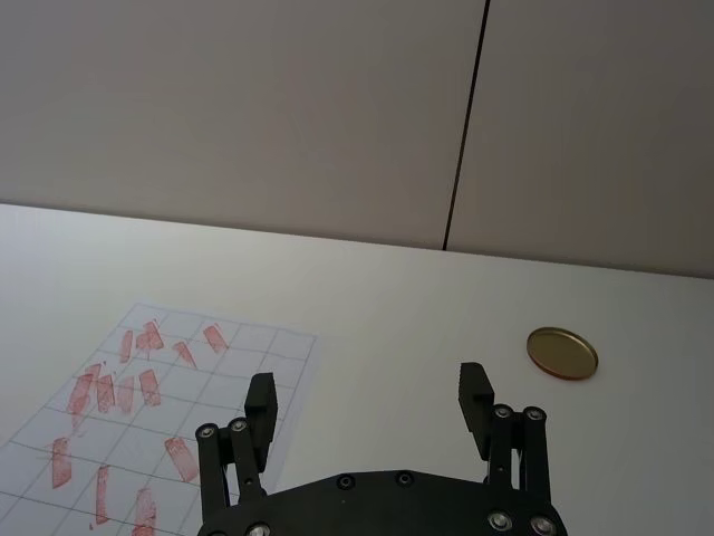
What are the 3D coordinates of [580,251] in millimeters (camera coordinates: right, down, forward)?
(258, -19, 505)

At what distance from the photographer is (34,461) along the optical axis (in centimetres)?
32.6

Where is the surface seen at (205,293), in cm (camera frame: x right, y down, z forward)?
(-15.7, 2.6, 45.6)

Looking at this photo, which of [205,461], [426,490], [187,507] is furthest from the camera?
[187,507]

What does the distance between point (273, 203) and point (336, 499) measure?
0.457 m

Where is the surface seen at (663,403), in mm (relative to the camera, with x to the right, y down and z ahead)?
(261, 116, 371)

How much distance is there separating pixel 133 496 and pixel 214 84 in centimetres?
38.2

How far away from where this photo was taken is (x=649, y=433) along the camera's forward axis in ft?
1.146

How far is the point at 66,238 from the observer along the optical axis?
1.700ft

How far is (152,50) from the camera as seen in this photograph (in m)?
0.444

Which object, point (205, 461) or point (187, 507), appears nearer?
point (205, 461)

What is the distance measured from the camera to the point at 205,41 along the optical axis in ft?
1.410

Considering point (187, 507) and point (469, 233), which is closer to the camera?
point (187, 507)

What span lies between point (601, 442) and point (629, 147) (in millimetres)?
278

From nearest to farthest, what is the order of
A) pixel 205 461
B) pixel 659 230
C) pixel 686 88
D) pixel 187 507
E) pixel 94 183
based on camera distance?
pixel 205 461 < pixel 187 507 < pixel 686 88 < pixel 659 230 < pixel 94 183

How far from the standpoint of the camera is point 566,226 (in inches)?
19.21

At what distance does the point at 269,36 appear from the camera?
41.7 centimetres

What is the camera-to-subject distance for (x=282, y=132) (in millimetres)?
474

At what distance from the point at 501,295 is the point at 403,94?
22.9cm

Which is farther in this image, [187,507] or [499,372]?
[499,372]

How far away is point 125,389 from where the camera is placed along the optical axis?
370 millimetres

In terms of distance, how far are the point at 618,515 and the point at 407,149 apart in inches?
14.23

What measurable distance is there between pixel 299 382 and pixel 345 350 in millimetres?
52
